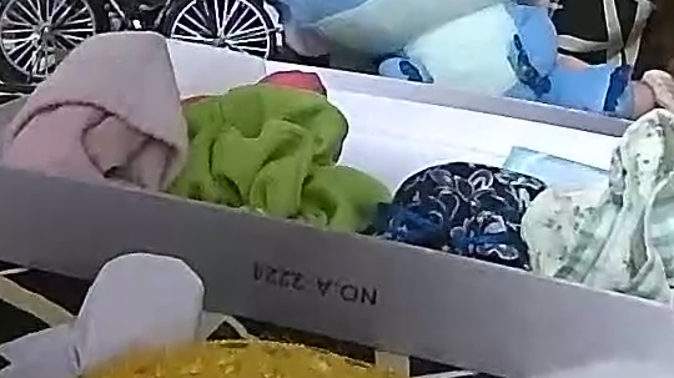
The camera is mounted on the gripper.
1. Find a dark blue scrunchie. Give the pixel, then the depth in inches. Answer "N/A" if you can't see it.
(459, 212), 11.4 inches
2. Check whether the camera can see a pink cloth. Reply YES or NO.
YES
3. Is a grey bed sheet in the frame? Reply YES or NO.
NO
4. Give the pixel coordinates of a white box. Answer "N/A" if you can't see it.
(477, 303)
